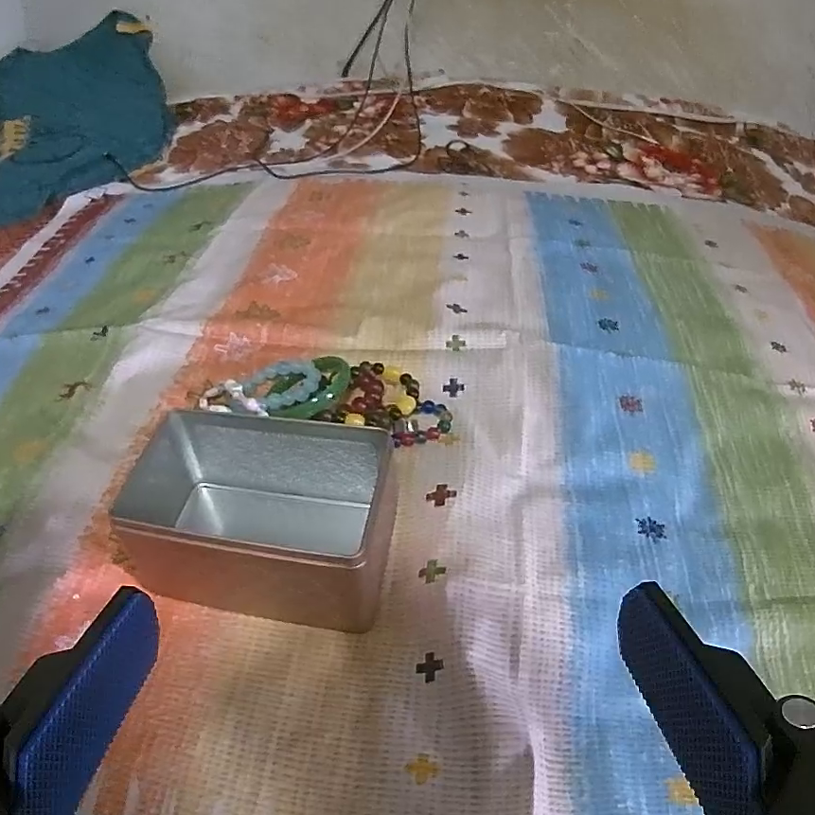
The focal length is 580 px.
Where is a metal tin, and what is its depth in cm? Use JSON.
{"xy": [265, 517], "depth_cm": 36.1}
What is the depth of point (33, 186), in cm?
80.0
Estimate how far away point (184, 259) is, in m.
0.623
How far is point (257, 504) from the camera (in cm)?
36.9
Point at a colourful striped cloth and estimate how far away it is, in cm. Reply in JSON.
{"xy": [712, 401], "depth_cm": 43.4}
